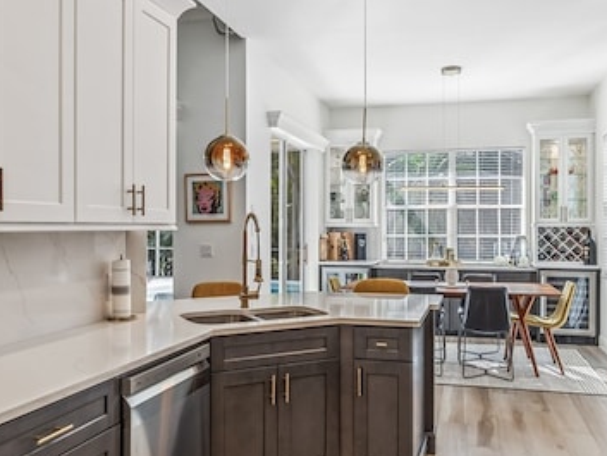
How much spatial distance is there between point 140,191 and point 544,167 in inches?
219

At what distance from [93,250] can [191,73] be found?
104 inches

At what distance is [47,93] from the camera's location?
206 centimetres

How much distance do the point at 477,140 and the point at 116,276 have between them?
5.67 metres

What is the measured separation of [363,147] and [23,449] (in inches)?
116

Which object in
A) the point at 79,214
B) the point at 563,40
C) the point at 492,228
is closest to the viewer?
the point at 79,214

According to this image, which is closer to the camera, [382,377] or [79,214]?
[79,214]

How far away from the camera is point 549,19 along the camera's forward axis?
4.38m

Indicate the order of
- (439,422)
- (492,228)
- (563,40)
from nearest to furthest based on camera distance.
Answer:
(439,422)
(563,40)
(492,228)

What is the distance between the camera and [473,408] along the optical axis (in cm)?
428

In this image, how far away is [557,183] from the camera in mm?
6752

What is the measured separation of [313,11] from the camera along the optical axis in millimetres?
4214

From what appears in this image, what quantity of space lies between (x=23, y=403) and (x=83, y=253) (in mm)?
1248

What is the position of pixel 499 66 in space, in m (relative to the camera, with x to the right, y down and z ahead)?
(1.92, -1.58, 5.65)

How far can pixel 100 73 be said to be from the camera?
2358 mm

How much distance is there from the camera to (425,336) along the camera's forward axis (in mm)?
3395

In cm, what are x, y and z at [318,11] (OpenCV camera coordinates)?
(12, -157, 421)

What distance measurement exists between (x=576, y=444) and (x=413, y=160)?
4639 mm

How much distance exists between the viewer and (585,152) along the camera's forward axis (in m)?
6.65

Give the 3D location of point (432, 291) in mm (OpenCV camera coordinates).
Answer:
(1357, 666, 6073)

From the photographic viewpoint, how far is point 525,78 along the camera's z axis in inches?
241

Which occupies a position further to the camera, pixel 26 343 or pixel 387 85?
pixel 387 85

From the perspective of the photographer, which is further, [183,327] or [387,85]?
[387,85]
